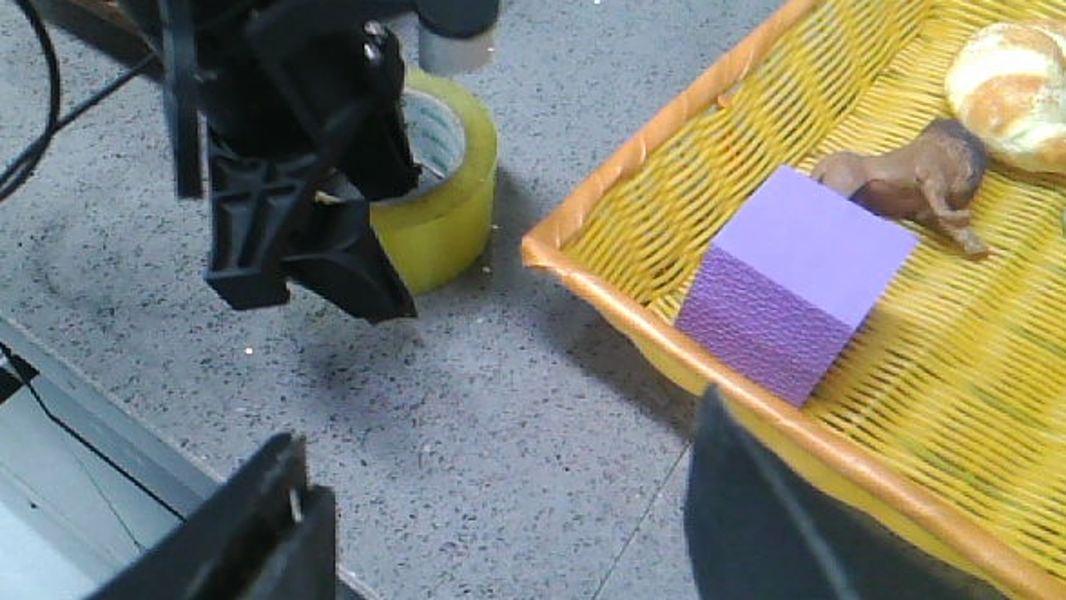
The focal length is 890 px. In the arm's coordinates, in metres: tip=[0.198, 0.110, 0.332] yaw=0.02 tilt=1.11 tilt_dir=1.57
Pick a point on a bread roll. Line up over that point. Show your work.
Bread roll: pixel (1012, 87)
Going straight down, the gripper lands: below the picture
Error right in the picture ≈ 0.256 m
Error up in the picture ≈ 0.298 m
Picture right, in the arm's axes = (cos(yaw), sin(yaw)) = (cos(0.02), sin(0.02)) = (1.000, 0.020)
Picture up, in the arm's axes = (-sin(yaw), cos(yaw)) = (-0.020, 1.000)
Move = error right × picture right + error up × picture up = 0.256 × (1.000, 0.020) + 0.298 × (-0.020, 1.000) = (0.250, 0.303) m
New position = tip + move = (0.198, 0.110) + (0.250, 0.303) = (0.448, 0.413) m
Length of the move = √(0.250² + 0.303²) = 0.393 m
Lined up before moving (within 0.02 m)? 0.393 ≥ 0.02, so no
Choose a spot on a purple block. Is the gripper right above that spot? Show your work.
Purple block: pixel (796, 283)
Going straight down, the gripper lands: below the picture
Error right in the picture ≈ 0.112 m
Error up in the picture ≈ 0.156 m
Picture right, in the arm's axes = (cos(yaw), sin(yaw)) = (cos(0.02), sin(0.02)) = (1.000, 0.020)
Picture up, in the arm's axes = (-sin(yaw), cos(yaw)) = (-0.020, 1.000)
Move = error right × picture right + error up × picture up = 0.112 × (1.000, 0.020) + 0.156 × (-0.020, 1.000) = (0.109, 0.158) m
New position = tip + move = (0.198, 0.110) + (0.109, 0.158) = (0.307, 0.268) m
Length of the move = √(0.109² + 0.158²) = 0.192 m
Lined up (within 0.02 m)? 0.192 ≥ 0.02, so no
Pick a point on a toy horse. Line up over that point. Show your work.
Toy horse: pixel (912, 180)
Going straight down, the gripper lands: below the picture
Error right in the picture ≈ 0.199 m
Error up in the picture ≈ 0.251 m
Picture right, in the arm's axes = (cos(yaw), sin(yaw)) = (cos(0.02), sin(0.02)) = (1.000, 0.020)
Picture up, in the arm's axes = (-sin(yaw), cos(yaw)) = (-0.020, 1.000)
Move = error right × picture right + error up × picture up = 0.199 × (1.000, 0.020) + 0.251 × (-0.020, 1.000) = (0.194, 0.255) m
New position = tip + move = (0.198, 0.110) + (0.194, 0.255) = (0.392, 0.365) m
Length of the move = √(0.194² + 0.255²) = 0.320 m
Lined up before moving (within 0.02 m)? 0.320 ≥ 0.02, so no
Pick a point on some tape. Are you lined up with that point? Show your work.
Tape: pixel (459, 187)
Going straight down, the gripper lands: below the picture
Error right in the picture ≈ -0.011 m
Error up in the picture ≈ 0.228 m
Picture right, in the arm's axes = (cos(yaw), sin(yaw)) = (cos(0.02), sin(0.02)) = (1.000, 0.020)
Picture up, in the arm's axes = (-sin(yaw), cos(yaw)) = (-0.020, 1.000)
Move = error right × picture right + error up × picture up = -0.011 × (1.000, 0.020) + 0.228 × (-0.020, 1.000) = (-0.016, 0.228) m
New position = tip + move = (0.198, 0.110) + (-0.016, 0.228) = (0.182, 0.338) m
Length of the move = √((-0.016)² + 0.228²) = 0.229 m
Lined up (within 0.02 m)? 0.229 ≥ 0.02, so no
